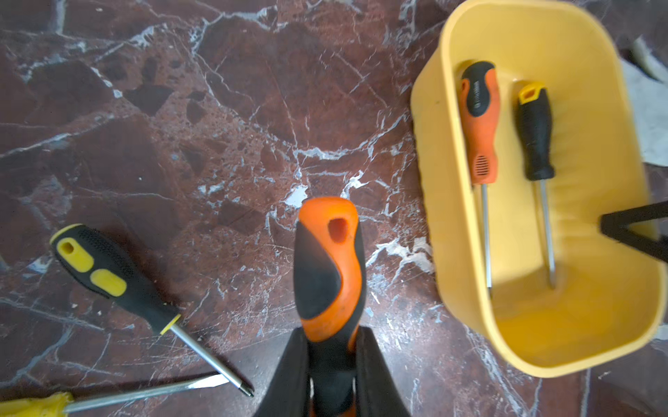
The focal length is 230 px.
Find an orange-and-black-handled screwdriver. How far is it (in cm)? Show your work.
Location: (330, 272)
Endpoints: (296, 308), (363, 305)
Size in the image = sqrt((363 - 296)^2 + (308 - 305)^2) = 67 px
True size: about 2.2 cm
Depth = focal length * true size / size in the image = 230 * 2.2 / 67 = 7.6 cm
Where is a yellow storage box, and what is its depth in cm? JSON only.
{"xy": [564, 329], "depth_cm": 19.3}
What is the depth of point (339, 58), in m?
0.212
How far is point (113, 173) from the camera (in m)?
0.167
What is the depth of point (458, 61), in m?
0.213
